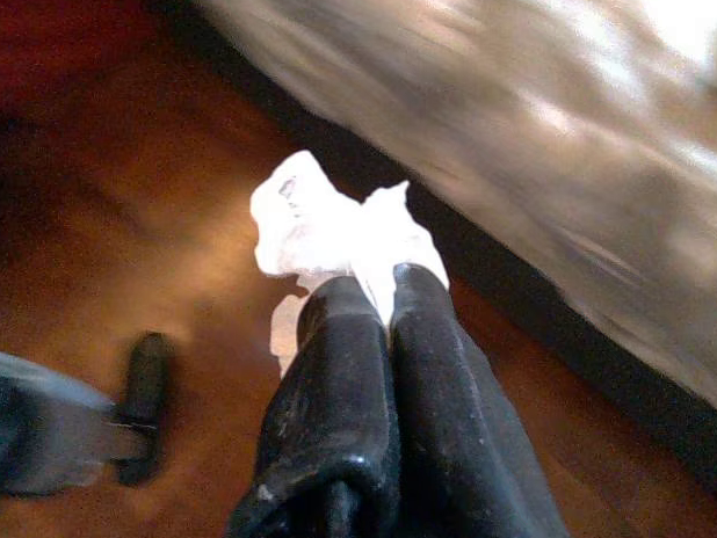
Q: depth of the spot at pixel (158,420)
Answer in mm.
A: 707 mm
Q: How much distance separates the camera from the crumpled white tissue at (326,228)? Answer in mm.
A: 104 mm
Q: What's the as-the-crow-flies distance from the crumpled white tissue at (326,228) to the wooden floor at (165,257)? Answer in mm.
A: 820 mm
